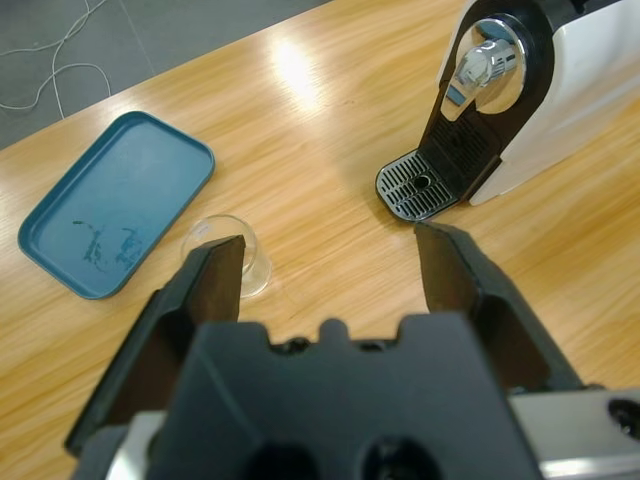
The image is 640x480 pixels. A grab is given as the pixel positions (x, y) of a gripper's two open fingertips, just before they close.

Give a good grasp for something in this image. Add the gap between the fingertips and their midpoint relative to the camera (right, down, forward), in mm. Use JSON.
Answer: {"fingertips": [[62, 169], [82, 188]], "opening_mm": 49, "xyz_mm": [-345, -109, 398]}

